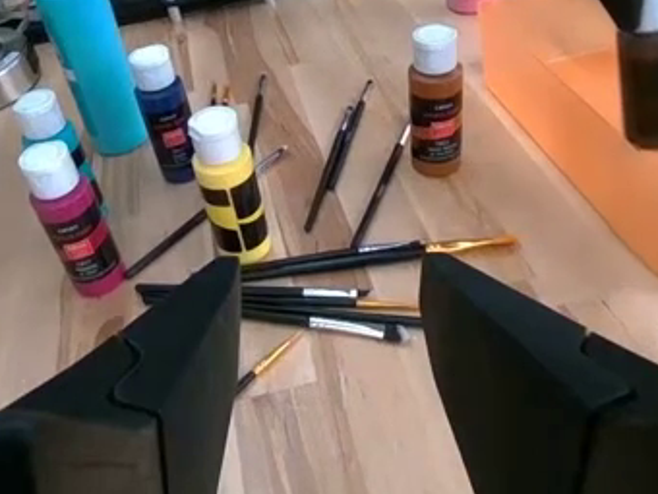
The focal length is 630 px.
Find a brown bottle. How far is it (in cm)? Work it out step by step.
Position in the image: (434, 78)
Opposite edges: (435, 26), (435, 175)
Apparent size = 175 - 26 = 149 px
Actual size ≈ 10.0 cm
Depth = focal length * actual size / apparent size = 630 * 10.0 / 149 = 42.3 cm
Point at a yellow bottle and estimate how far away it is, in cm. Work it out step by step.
Position in the image: (223, 165)
Opposite edges: (201, 192), (256, 178)
Apparent size = sqrt((256 - 201)^2 + (192 - 178)^2) = 57 px
Actual size ≈ 3.2 cm
Depth = focal length * actual size / apparent size = 630 * 3.2 / 57 = 35.4 cm
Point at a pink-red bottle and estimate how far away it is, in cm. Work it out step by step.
Position in the image: (64, 198)
Opposite edges: (47, 231), (97, 205)
Apparent size = sqrt((97 - 47)^2 + (231 - 205)^2) = 56 px
Actual size ≈ 3.1 cm
Depth = focal length * actual size / apparent size = 630 * 3.1 / 56 = 34.9 cm
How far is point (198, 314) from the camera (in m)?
0.080
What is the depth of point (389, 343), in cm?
32.8
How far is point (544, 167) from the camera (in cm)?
41.8
